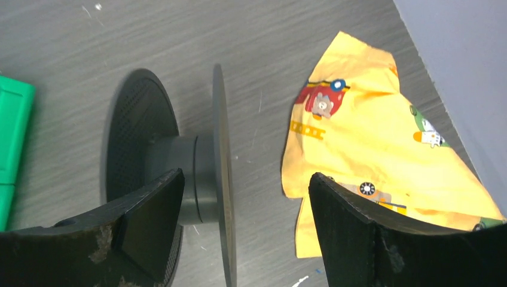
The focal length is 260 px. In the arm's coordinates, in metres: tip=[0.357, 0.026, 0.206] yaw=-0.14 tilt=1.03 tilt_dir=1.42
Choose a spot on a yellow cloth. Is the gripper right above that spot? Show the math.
Yellow cloth: at (363, 139)
Going straight down, the gripper lands at: (245, 182)
Offset right in the picture: about 0.143 m
Offset up in the picture: about 0.051 m
Picture right, in the arm's axes = (cos(yaw), sin(yaw)) = (cos(-0.14), sin(-0.14)) = (0.990, -0.140)
Picture up, in the arm's axes = (-sin(yaw), cos(yaw)) = (0.140, 0.990)
Move = offset right * picture right + offset up * picture up = 0.143 * (0.990, -0.140) + 0.051 * (0.140, 0.990) = (0.149, 0.030) m
New position = tip + move = (0.357, 0.026) + (0.149, 0.030) = (0.506, 0.056) m
Distance to move = sqrt(0.149^2 + 0.030^2) = 0.152 m
Lined up (within 0.02 m)? 0.152 >= 0.02, so no
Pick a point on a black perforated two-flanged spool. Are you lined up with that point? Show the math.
Black perforated two-flanged spool: at (146, 149)
Going straight down, the gripper lands at: (245, 182)
Offset right in the picture: about -0.078 m
Offset up in the picture: about 0.023 m
Picture right, in the arm's axes = (cos(yaw), sin(yaw)) = (cos(-0.14), sin(-0.14)) = (0.990, -0.140)
Picture up, in the arm's axes = (-sin(yaw), cos(yaw)) = (0.140, 0.990)
Move = offset right * picture right + offset up * picture up = -0.078 * (0.990, -0.140) + 0.023 * (0.140, 0.990) = (-0.074, 0.034) m
New position = tip + move = (0.357, 0.026) + (-0.074, 0.034) = (0.283, 0.060) m
Distance to move = sqrt((-0.074)^2 + 0.034^2) = 0.081 m
Lined up (within 0.02 m)? 0.081 >= 0.02, so no
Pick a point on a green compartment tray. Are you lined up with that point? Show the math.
Green compartment tray: at (16, 91)
Going straight down, the gripper lands at: (245, 182)
Offset right in the picture: about -0.268 m
Offset up in the picture: about 0.104 m
Picture right, in the arm's axes = (cos(yaw), sin(yaw)) = (cos(-0.14), sin(-0.14)) = (0.990, -0.140)
Picture up, in the arm's axes = (-sin(yaw), cos(yaw)) = (0.140, 0.990)
Move = offset right * picture right + offset up * picture up = -0.268 * (0.990, -0.140) + 0.104 * (0.140, 0.990) = (-0.251, 0.140) m
New position = tip + move = (0.357, 0.026) + (-0.251, 0.140) = (0.106, 0.166) m
Distance to move = sqrt((-0.251)^2 + 0.140^2) = 0.287 m
Lined up (within 0.02 m)? 0.287 >= 0.02, so no
